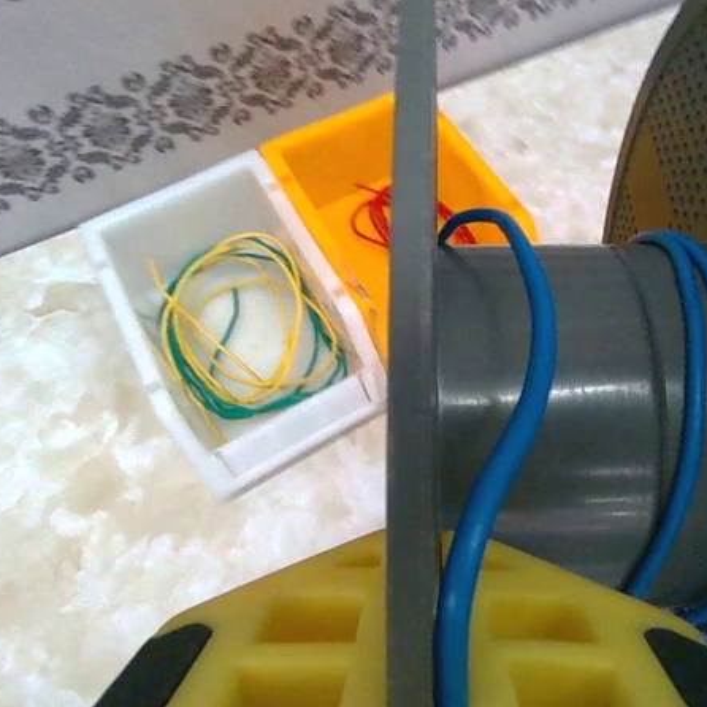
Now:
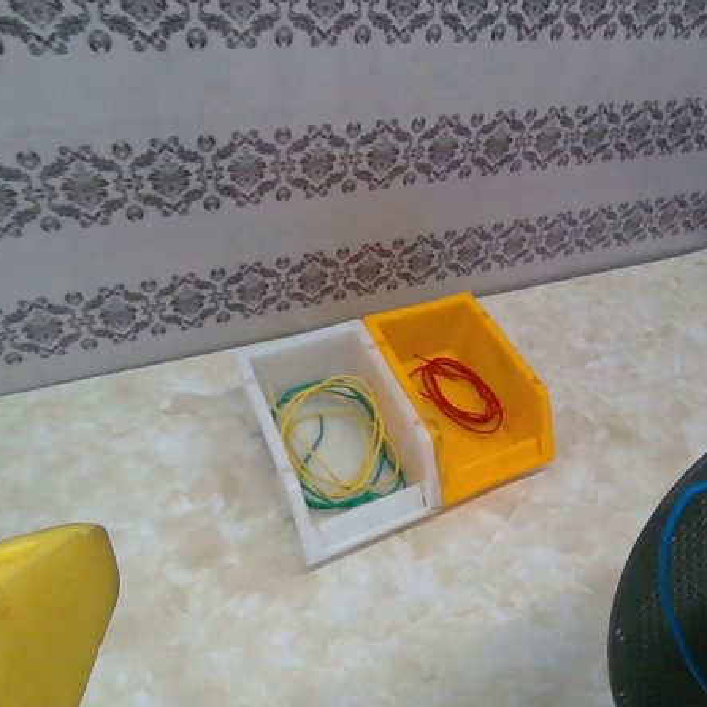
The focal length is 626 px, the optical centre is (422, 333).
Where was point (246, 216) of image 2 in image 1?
[34, 15]
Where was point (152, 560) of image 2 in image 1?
[35, 508]
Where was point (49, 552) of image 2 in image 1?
on the gripper
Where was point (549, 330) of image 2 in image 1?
[547, 122]
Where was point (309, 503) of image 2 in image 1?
[220, 414]
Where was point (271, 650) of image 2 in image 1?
[189, 605]
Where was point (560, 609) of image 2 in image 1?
hidden
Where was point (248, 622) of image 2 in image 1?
[158, 572]
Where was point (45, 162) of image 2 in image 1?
out of view
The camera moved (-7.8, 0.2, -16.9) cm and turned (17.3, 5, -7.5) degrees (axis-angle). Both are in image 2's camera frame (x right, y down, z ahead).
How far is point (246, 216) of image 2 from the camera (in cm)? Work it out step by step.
Same point in image 1: (34, 15)
Lens distortion: small
Without the rotation = (34, 15) rotated by (-17.3, -5, 7.5) degrees = (34, 169)
Disparity in x = 34 - 246 = -212 px
Pixels from centre = 34 - 422 = -388 px
Depth = (focal length * move right - pixels from centre * move ahead) / disparity = (626 * (-7.8) - (-388) * (-16.9)) / (-212) = (-4882.8 - 6557.2) / (-212) = -11440 / (-212) = 54.0 cm
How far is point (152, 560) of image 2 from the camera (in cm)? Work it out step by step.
Same point in image 1: (35, 508)
Lens distortion: small
Without the rotation = (35, 508) rotated by (-17.3, -5, 7.5) degrees = (-145, 687)
Disparity in x = -145 - 152 = -297 px
Pixels from centre = -145 - 422 = -567 px
Depth = (focal length * move right - pixels from centre * move ahead) / disparity = (626 * (-7.8) - (-567) * (-16.9)) / (-297) = (-4882.8 - 9582.3) / (-297) = -14465.1 / (-297) = 48.7 cm
